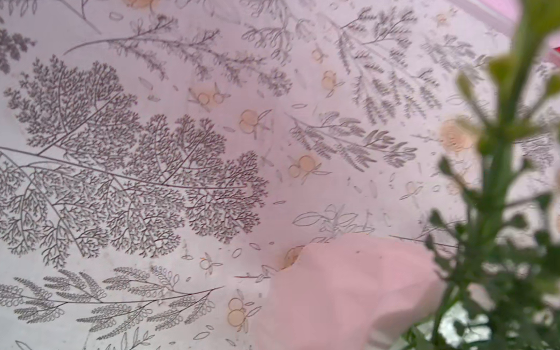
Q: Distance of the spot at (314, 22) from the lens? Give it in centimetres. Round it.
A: around 27 cm
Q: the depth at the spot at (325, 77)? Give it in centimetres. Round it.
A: around 27 cm
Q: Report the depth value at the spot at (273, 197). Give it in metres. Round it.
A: around 0.24 m
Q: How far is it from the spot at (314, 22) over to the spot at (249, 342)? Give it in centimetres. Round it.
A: around 21 cm
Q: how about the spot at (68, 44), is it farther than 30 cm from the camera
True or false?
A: false
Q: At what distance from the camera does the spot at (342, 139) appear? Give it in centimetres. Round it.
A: around 26 cm
